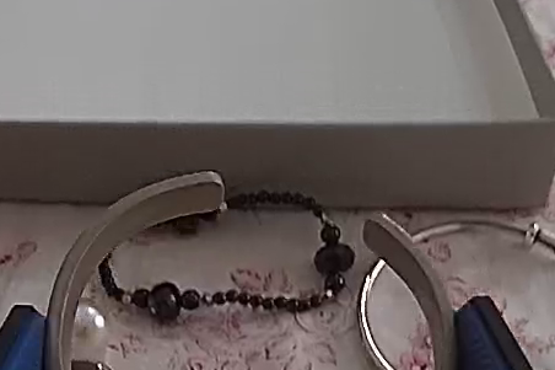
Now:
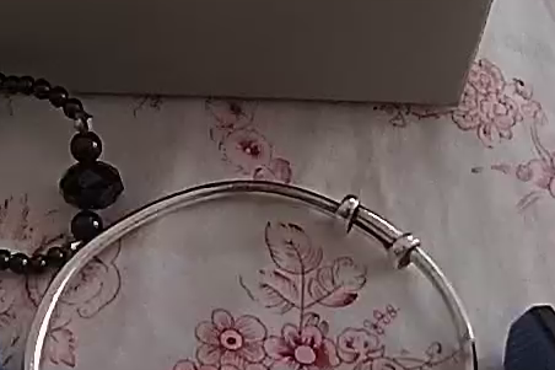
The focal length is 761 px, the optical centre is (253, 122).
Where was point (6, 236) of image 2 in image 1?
[276, 292]
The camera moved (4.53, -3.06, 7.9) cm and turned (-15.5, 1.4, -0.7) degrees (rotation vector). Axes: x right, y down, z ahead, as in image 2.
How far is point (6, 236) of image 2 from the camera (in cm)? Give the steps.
Same point in image 1: (276, 292)
Lens distortion: too large to triangulate
Estimated depth: about 13.2 cm
